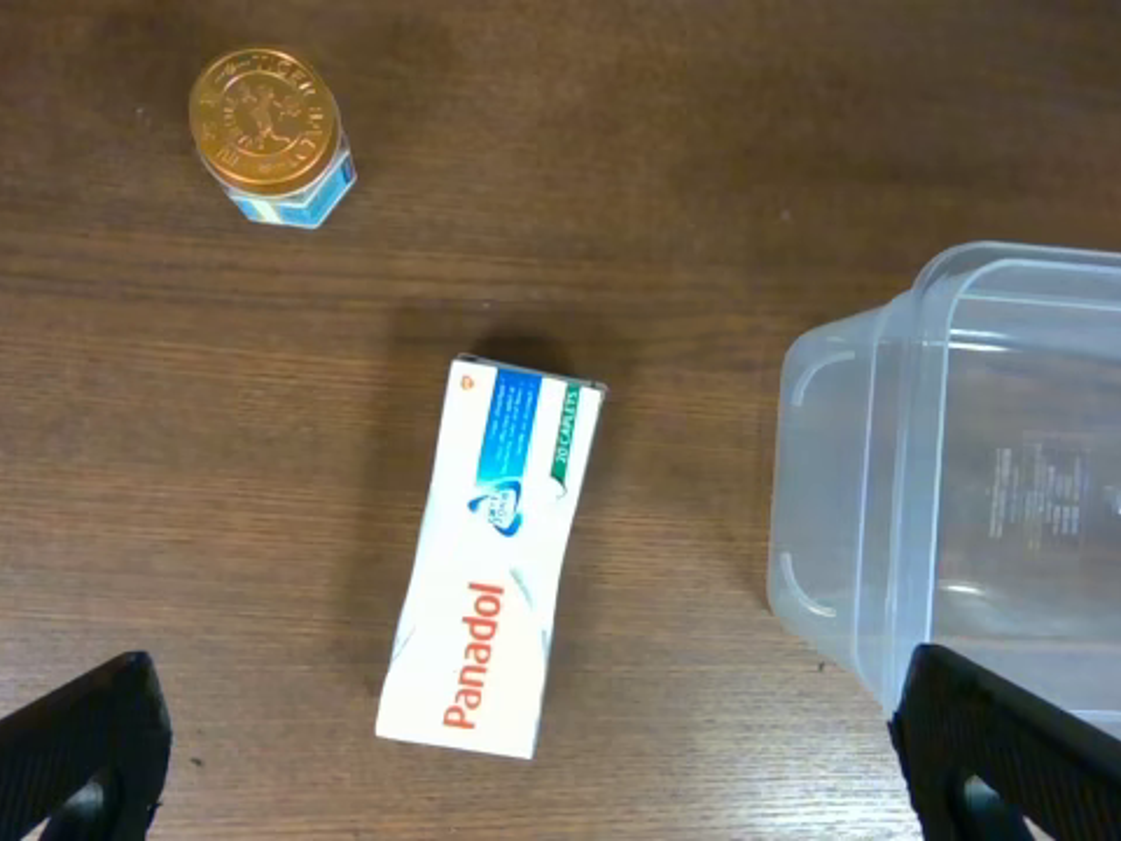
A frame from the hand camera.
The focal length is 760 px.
A string stretched from the box located at column 468, row 676 to the gold lid located at column 265, row 117 would measure 173 mm.
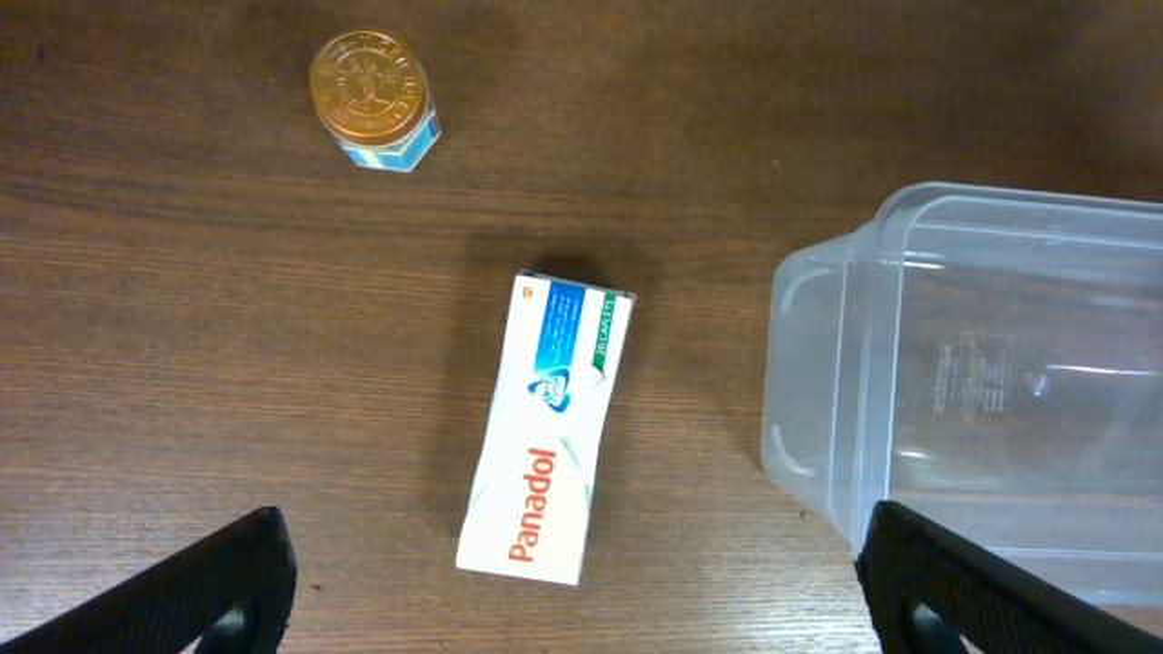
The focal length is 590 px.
A string stretched from the gold lid located at column 369, row 88 to the box located at column 527, row 520 would measure 172 mm.
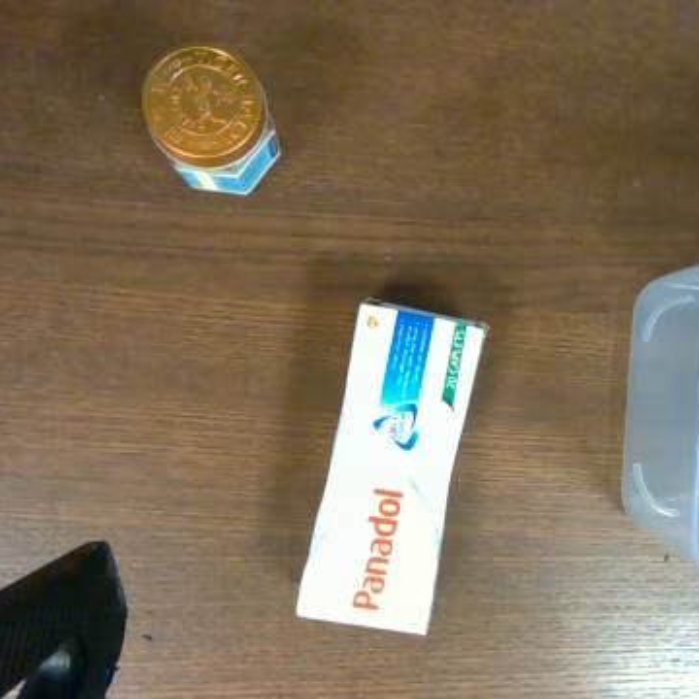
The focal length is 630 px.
A string stretched from the gold lid located at column 204, row 103 to the box located at column 373, row 564 would measure 172 mm.
